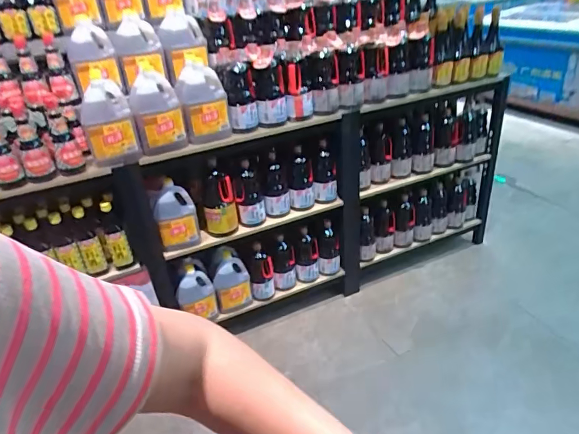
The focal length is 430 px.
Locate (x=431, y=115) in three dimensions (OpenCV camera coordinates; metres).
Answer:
(0.559, -0.402, 1.715)

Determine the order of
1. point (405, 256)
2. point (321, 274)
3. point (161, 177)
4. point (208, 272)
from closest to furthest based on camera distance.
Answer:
point (161, 177)
point (208, 272)
point (321, 274)
point (405, 256)

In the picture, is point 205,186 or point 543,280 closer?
point 205,186

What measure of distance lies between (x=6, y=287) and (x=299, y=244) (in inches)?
63.46

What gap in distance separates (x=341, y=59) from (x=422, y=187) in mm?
731

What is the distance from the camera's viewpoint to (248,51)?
141.3 centimetres

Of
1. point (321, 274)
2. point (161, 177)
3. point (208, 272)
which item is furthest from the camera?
point (321, 274)

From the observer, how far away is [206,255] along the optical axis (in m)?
1.67

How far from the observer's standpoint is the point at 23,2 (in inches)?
54.84

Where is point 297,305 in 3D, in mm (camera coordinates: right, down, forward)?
(37, 407, 1984)

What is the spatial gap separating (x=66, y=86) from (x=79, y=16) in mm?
240

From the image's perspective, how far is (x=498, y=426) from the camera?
131.9cm

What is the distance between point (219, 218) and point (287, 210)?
10.58 inches

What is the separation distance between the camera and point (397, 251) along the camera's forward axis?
2.01 meters

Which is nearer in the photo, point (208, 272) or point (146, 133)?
point (146, 133)

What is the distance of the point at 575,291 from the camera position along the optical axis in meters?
1.82

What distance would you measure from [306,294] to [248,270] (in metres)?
0.38

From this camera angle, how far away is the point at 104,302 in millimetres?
261

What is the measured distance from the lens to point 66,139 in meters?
1.22

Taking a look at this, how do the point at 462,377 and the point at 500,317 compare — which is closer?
the point at 462,377

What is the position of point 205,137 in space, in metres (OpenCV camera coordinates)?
(-0.265, -0.250, 1.367)

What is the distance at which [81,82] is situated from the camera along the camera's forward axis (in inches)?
55.60

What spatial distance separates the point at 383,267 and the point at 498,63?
968 mm
